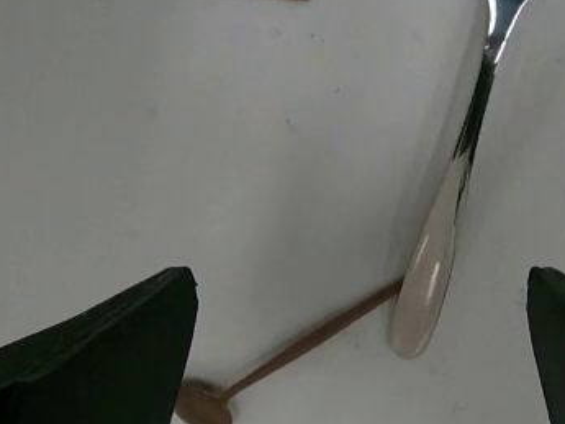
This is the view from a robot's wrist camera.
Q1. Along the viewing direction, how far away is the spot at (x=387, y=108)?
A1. 19.2 centimeters

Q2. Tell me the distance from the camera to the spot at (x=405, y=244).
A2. 21.3 centimeters

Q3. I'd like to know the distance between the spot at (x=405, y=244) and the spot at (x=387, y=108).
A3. 4.8 centimeters

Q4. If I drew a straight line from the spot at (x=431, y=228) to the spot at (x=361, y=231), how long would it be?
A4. 2.4 centimeters

